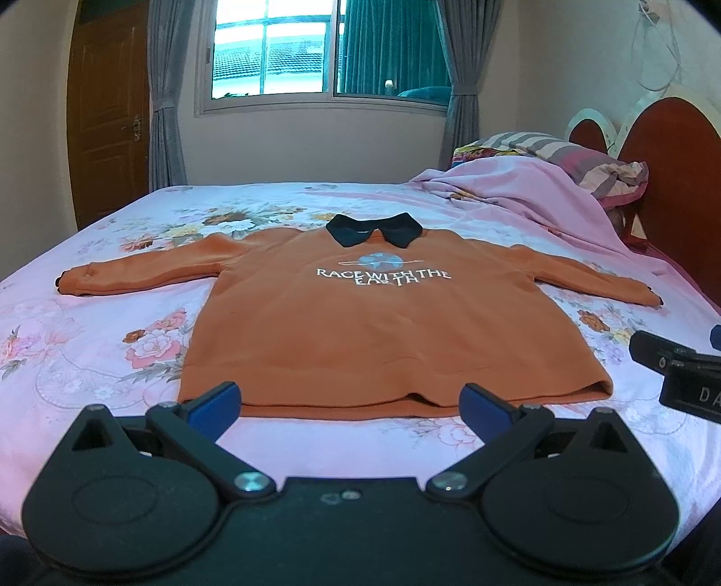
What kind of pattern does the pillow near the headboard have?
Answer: Stripes
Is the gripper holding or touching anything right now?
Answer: No, its jaws are open and nothing is between them.
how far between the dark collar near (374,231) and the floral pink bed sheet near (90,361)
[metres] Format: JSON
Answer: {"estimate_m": 0.56}
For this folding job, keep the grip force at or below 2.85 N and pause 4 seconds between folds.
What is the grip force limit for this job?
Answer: 2.85 N
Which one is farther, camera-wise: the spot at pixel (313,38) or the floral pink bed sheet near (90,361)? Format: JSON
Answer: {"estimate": "spot at pixel (313,38)"}
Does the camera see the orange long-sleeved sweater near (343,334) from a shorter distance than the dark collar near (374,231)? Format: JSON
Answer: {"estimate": true}
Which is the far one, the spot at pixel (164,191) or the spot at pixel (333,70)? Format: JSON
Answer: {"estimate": "spot at pixel (333,70)"}
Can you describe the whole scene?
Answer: A bedroom is seen from the foot of a bed, with a long-sleeved orange top laid out flat on a floral sheet. A pillow and a wooden headboard are on the right, and a window with grey curtains and a brown door are at the back. Black gripper parts with blue pads fill the bottom of the view.
